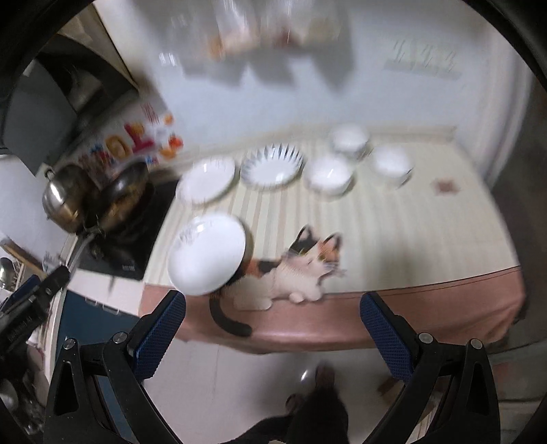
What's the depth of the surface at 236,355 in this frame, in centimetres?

about 102.6 centimetres

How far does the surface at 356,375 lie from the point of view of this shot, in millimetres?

about 816 millimetres

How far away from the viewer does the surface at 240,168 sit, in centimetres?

about 58.9 centimetres

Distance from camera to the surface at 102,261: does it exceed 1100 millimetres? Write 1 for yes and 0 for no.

0

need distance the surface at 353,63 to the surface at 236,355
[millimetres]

about 1353 millimetres

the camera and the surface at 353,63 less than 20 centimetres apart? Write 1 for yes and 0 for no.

0

